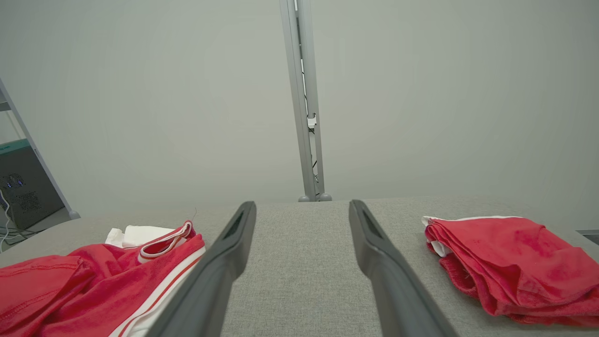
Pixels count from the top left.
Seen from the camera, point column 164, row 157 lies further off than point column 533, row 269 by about 0.565 meters.
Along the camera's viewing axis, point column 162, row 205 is 0.824 meters out.
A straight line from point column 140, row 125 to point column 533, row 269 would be 0.911 meters long.
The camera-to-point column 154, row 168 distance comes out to 0.775 meters.
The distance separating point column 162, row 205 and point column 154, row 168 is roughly 0.142 meters.
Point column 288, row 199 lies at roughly 0.770 meters from the camera.
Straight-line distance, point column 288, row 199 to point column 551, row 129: 0.779 meters.
